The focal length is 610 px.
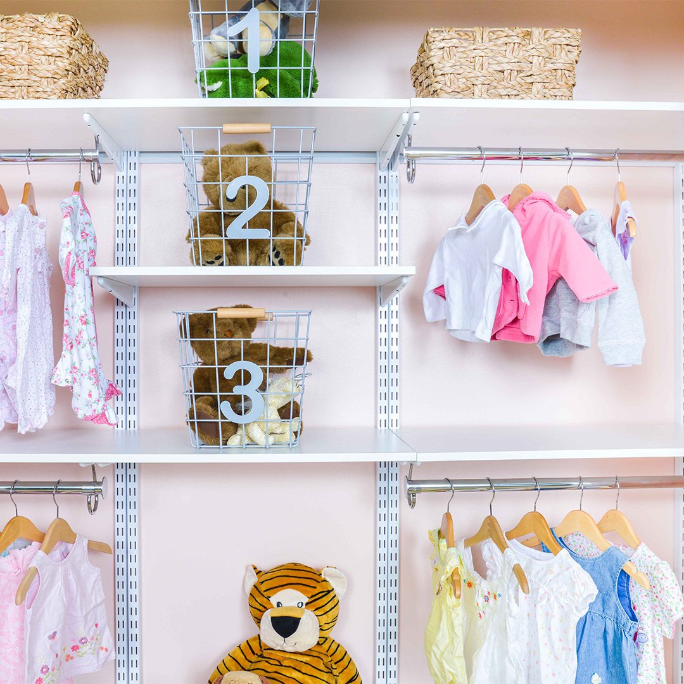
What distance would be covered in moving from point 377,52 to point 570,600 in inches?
53.0

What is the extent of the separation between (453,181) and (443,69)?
33 centimetres

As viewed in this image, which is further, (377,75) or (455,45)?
(377,75)

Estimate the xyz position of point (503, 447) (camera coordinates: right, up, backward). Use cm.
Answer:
(34, -22, -130)

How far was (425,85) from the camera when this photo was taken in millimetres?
1342

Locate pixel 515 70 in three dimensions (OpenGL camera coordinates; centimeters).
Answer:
(36, 57, -129)

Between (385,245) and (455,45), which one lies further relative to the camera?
(385,245)

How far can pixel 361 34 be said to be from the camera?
61.2 inches

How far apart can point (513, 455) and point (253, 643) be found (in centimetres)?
77

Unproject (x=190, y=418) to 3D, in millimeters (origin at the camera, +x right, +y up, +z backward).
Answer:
(-329, -167, -1332)

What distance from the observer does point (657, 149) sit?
60.2 inches

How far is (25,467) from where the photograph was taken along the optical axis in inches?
60.3

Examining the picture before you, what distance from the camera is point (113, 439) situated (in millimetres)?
1397

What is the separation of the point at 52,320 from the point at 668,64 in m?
1.70

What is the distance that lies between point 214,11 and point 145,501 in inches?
45.9

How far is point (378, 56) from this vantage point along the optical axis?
1.56 metres

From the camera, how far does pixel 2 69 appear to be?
4.11 feet

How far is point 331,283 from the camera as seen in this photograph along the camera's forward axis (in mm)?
1443

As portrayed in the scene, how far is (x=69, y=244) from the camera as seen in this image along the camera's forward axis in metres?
1.25

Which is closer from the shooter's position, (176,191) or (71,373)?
(71,373)

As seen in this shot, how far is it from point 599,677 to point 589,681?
21 millimetres
